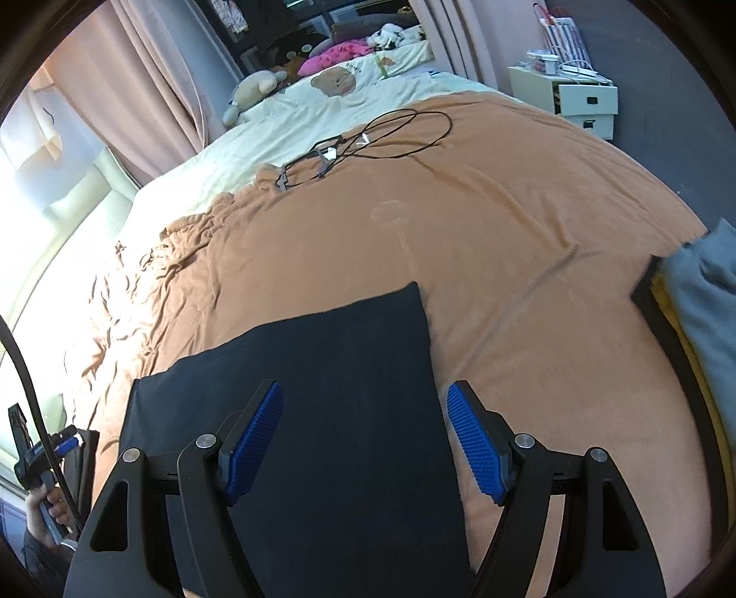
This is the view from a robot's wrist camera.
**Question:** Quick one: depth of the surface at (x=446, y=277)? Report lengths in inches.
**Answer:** 10.7 inches

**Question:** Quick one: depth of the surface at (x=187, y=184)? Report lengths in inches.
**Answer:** 34.2 inches

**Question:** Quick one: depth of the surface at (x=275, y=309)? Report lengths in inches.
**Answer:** 13.8 inches

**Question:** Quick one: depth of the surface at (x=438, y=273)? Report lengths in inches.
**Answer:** 11.0 inches

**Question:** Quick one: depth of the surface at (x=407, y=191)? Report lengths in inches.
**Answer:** 14.4 inches

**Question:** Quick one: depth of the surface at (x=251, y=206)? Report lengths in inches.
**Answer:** 20.9 inches

